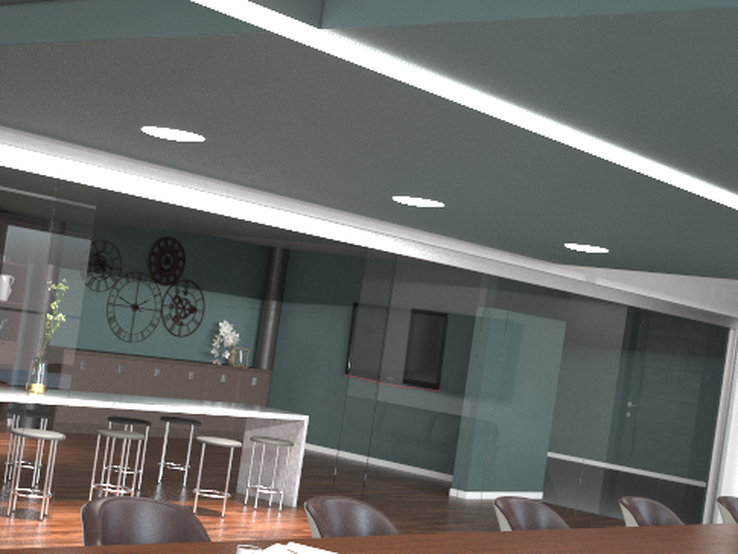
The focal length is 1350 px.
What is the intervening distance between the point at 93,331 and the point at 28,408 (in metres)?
7.73

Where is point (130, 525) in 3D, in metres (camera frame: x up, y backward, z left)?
(-0.76, -4.10, 0.73)

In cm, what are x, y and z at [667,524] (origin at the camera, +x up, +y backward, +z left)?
(-122, -667, -148)

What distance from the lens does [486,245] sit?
8575 mm

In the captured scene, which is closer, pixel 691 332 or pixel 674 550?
pixel 674 550

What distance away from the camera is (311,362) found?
1527cm

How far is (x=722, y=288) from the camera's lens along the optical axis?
11.4 m

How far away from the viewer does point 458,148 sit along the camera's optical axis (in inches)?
181

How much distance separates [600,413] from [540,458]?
0.82m

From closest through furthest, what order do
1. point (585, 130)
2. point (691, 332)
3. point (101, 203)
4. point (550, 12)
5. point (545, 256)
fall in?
point (550, 12) → point (585, 130) → point (545, 256) → point (101, 203) → point (691, 332)

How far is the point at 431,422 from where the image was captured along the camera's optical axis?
8558 mm

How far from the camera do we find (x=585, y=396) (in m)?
9.99

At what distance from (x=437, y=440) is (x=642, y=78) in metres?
5.71

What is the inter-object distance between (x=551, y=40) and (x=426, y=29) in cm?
27

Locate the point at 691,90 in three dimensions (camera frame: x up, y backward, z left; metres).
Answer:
(0.43, -3.18, -0.75)

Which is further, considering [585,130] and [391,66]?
[585,130]

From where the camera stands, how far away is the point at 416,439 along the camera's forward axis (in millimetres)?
8450

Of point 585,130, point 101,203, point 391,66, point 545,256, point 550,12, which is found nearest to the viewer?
point 550,12

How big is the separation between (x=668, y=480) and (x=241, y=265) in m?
6.04

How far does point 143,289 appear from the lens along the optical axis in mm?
14278

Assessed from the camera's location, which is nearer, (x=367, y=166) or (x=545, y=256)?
(x=367, y=166)

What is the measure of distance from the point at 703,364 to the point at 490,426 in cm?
311

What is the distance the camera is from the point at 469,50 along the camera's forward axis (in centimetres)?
309
